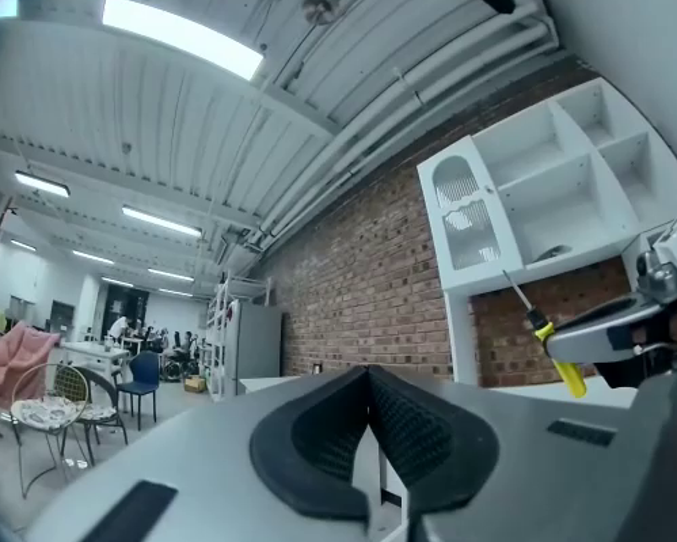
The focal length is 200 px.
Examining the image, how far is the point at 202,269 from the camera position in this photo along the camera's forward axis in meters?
4.696

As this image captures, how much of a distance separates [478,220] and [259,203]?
288.7cm

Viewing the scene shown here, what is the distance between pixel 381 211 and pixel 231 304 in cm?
205.7

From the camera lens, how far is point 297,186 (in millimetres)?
2015

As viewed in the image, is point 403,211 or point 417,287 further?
point 403,211

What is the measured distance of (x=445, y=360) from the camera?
940mm

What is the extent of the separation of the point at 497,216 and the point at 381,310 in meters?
0.957

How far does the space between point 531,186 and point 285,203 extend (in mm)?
2211

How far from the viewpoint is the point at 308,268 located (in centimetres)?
237.1

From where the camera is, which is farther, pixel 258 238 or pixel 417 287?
pixel 258 238

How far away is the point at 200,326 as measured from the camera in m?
4.961

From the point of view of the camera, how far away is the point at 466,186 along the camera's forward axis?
73.2 centimetres

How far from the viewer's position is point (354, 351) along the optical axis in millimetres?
1501

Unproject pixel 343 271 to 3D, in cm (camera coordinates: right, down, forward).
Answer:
(4.7, 0.0, 182.4)

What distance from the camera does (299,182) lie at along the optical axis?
1976 mm

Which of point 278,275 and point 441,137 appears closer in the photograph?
point 441,137

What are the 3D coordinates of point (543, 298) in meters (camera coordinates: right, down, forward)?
(0.879, 0.121, 0.624)
